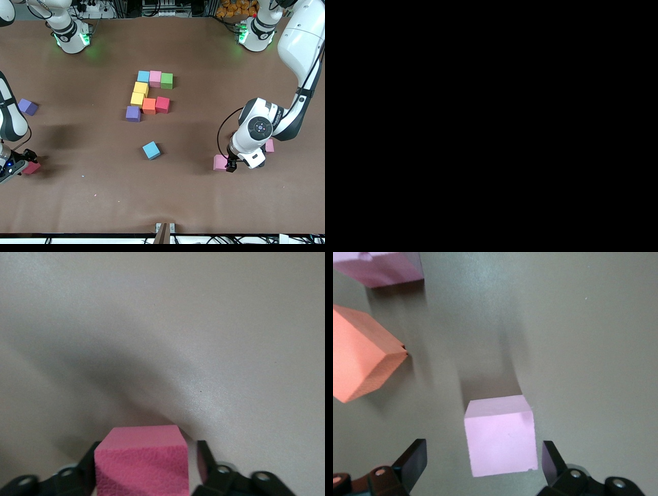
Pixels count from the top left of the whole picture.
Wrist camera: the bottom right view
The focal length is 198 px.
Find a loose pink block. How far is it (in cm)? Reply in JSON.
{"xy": [500, 435], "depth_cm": 17.9}
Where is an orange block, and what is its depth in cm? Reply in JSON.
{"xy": [361, 359], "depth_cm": 16.3}
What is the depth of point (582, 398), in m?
0.241
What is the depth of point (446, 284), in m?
0.214
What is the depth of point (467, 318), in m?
0.220
